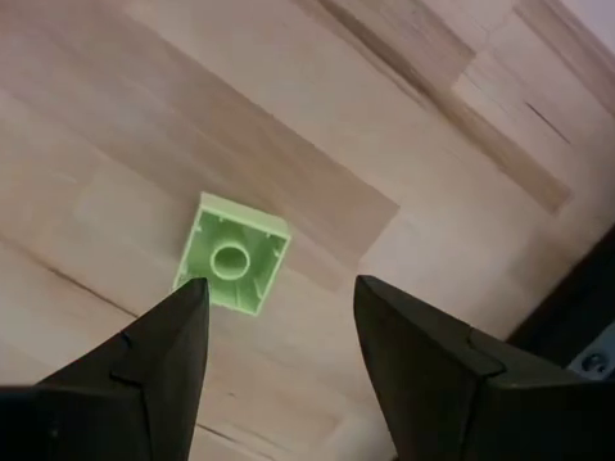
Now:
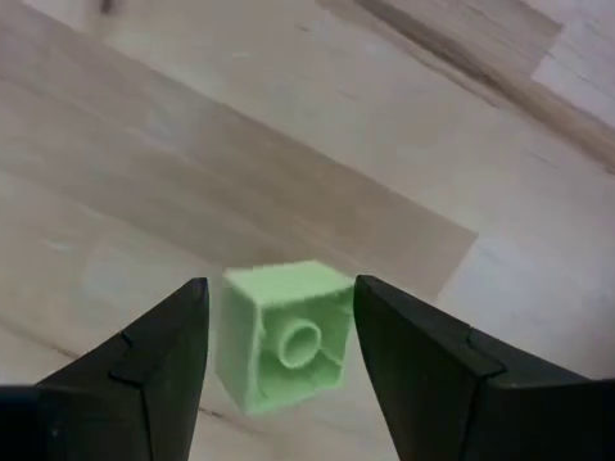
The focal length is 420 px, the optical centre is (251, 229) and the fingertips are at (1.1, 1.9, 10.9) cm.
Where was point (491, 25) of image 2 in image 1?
[425, 44]
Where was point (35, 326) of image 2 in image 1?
[30, 245]
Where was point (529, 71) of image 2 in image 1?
[450, 83]
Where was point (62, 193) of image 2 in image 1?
[67, 130]
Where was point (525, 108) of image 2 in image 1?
[444, 111]
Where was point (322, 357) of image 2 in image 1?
[252, 286]
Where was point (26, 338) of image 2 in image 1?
[21, 255]
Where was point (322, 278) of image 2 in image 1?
[273, 222]
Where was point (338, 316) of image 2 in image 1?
[272, 258]
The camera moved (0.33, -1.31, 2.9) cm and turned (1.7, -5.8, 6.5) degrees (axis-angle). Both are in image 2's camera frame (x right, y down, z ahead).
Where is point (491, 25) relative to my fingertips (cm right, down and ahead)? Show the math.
In image 1: (425, 44)
Lens distortion: small
With the camera's turn undone = (425, 44) rotated by (-1.7, 5.8, -6.5) degrees = (452, 29)
Parallax in x = 452 − 491 = -39 px
Pixels from centre = 452 − 251 = 201 px
Depth = (focal length × move right − pixels from centre × move ahead) ÷ parallax = (420 × 0.33 − 201 × 2.9) ÷ (-39) = (138.6 − 582.9) ÷ (-39) = -444.3 ÷ (-39) = 11.4 cm
Right of the camera = (x − centre x) × depth ÷ focal length = (491 − 251) × 11.4 ÷ 420 = 6.5 cm
Down from the camera = (y − centre y) × depth ÷ focal length = (25 − 229) × 11.4 ÷ 420 = -5.5 cm
From the fingertips = (right, down, depth) − fingertips = (6.5, -5.5, 11.4) − (1.1, 1.9, 10.9) = (5.4, -7.4, 0.5) cm
Between the fingers? no
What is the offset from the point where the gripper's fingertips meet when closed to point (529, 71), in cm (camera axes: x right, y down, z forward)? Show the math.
In image 1: (450, 83)
Lens distortion: small
With the camera's turn undone = (450, 83) rotated by (-1.7, 5.8, -6.5) degrees = (484, 65)
Parallax in x = 484 − 529 = -45 px
Pixels from centre = 484 − 251 = 233 px
Depth = (focal length × move right − pixels from centre × move ahead) ÷ parallax = (420 × 0.33 − 233 × 2.9) ÷ (-45) = (138.6 − 675.7) ÷ (-45) = -537.1 ÷ (-45) = 11.9 cm
Right of the camera = (x − centre x) × depth ÷ focal length = (529 − 251) × 11.9 ÷ 420 = 7.9 cm
Down from the camera = (y − centre y) × depth ÷ focal length = (71 − 229) × 11.9 ÷ 420 = -4.5 cm
From the fingertips = (right, down, depth) − fingertips = (7.9, -4.5, 11.9) − (1.1, 1.9, 10.9) = (6.8, -6.4, 1.0) cm
Between the fingers? no
